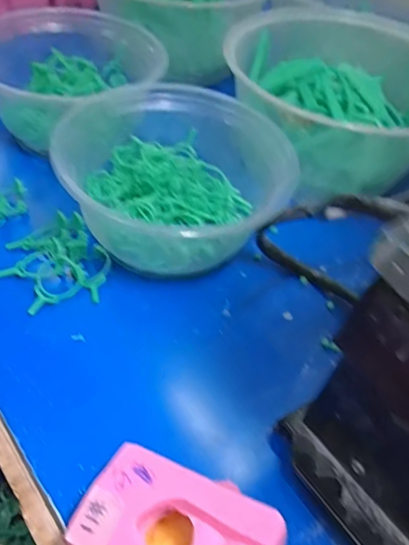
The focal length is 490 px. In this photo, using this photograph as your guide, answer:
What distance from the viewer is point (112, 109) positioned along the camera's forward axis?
1.018ft

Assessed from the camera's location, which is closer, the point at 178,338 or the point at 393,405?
the point at 393,405

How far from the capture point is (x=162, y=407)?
25.2 centimetres

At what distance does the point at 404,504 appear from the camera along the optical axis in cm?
19.3

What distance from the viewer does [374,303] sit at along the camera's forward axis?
16.4 centimetres

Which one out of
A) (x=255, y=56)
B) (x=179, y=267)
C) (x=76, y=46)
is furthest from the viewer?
(x=76, y=46)

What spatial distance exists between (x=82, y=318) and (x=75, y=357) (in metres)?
0.023

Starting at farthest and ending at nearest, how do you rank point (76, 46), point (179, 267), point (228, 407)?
point (76, 46), point (179, 267), point (228, 407)

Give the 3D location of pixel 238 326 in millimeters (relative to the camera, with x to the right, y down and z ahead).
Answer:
(19, 31, 283)

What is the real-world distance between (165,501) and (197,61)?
0.387 m

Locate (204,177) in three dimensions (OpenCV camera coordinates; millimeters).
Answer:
(-1, -60, 325)

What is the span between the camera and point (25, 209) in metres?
0.319

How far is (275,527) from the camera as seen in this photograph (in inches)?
6.27

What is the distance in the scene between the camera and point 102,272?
0.936 feet

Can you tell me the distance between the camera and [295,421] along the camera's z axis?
9.02 inches

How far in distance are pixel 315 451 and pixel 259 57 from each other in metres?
0.272

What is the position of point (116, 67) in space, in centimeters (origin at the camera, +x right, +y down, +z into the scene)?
(-7.1, -16.1, 40.5)

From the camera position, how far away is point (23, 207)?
1.048 ft

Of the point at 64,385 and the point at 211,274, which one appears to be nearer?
the point at 64,385

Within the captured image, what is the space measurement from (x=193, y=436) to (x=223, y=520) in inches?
3.14

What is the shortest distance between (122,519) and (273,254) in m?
0.185

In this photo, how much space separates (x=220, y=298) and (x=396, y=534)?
0.148m

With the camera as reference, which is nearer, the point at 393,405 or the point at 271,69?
the point at 393,405
